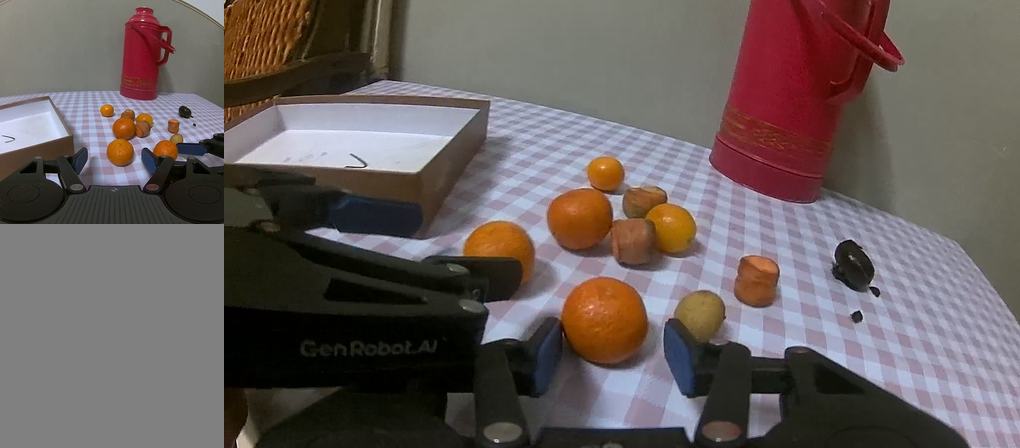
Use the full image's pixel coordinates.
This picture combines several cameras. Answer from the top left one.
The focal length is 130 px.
Is the orange at column 120, row 149's width under 0.085 metres? Write 1 for yes and 0 for no. -> 1
